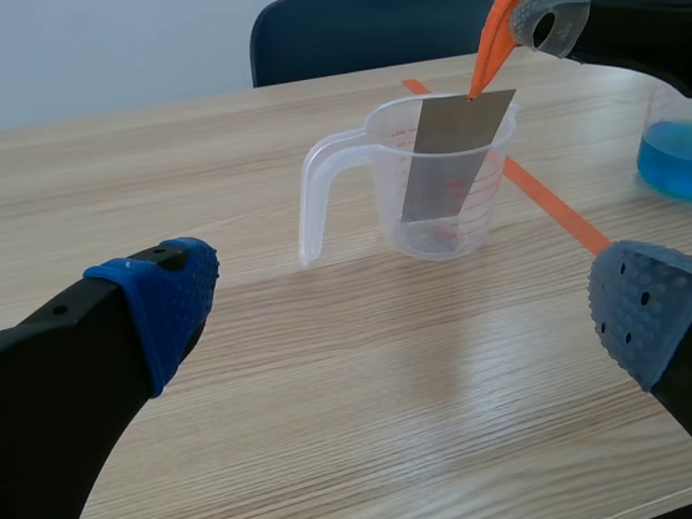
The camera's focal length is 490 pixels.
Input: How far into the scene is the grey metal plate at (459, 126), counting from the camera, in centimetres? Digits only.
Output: 25.5
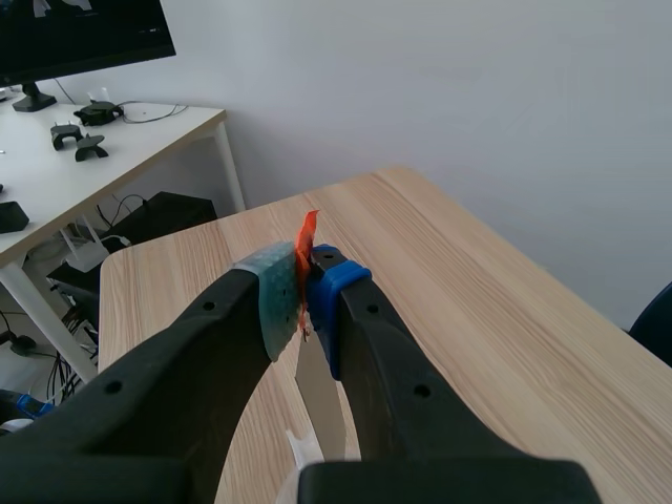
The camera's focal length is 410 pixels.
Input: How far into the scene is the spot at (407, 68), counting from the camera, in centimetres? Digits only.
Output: 92.7
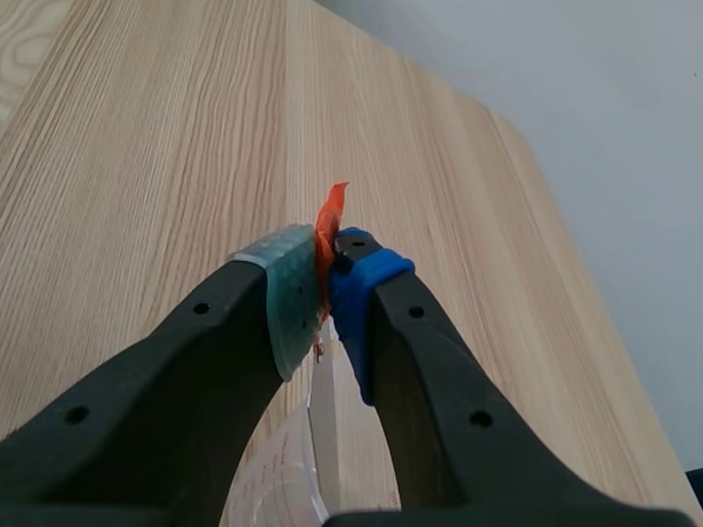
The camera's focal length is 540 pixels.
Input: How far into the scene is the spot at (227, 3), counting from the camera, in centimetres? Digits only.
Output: 50.3
